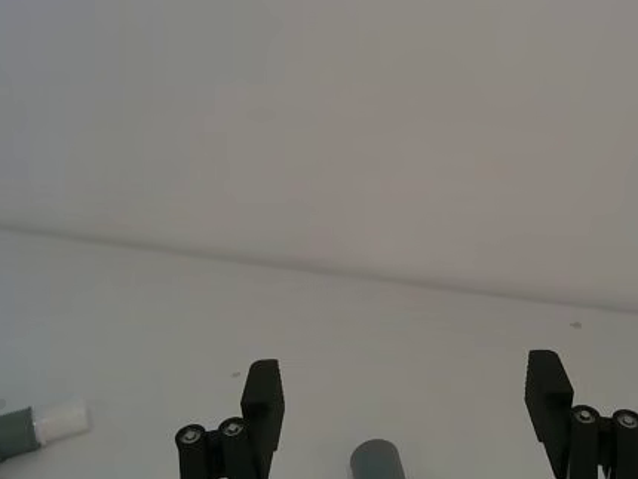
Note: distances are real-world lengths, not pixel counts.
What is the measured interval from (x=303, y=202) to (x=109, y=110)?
0.19m

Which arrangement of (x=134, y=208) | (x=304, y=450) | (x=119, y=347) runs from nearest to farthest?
(x=304, y=450), (x=119, y=347), (x=134, y=208)

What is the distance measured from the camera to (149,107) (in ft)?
1.75

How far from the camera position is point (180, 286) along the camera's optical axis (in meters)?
0.53

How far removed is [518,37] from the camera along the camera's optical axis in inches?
16.39

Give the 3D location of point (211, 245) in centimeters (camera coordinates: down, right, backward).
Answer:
(0.6, -10.4, -58.6)

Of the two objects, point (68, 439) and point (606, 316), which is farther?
point (606, 316)

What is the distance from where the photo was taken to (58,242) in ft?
1.98

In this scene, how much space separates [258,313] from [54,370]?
0.15 meters

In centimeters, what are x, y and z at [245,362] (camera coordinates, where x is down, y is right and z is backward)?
(8.9, -5.2, -42.9)

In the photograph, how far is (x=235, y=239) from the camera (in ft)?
1.89

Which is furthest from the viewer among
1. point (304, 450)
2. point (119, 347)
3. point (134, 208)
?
point (134, 208)

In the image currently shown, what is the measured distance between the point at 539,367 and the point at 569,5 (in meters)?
0.34

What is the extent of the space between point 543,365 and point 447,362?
27.4 cm

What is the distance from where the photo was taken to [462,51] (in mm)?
432

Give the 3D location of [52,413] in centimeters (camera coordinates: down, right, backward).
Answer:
(10.6, -16.2, -37.2)

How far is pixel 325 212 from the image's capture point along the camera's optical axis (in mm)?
534

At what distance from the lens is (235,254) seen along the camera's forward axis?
58.2 cm

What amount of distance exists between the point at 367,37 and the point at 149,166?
9.56 inches

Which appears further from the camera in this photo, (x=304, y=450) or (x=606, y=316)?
(x=606, y=316)

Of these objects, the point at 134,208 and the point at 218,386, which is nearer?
the point at 218,386

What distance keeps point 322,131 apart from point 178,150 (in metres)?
0.14

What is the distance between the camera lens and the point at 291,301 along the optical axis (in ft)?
1.64
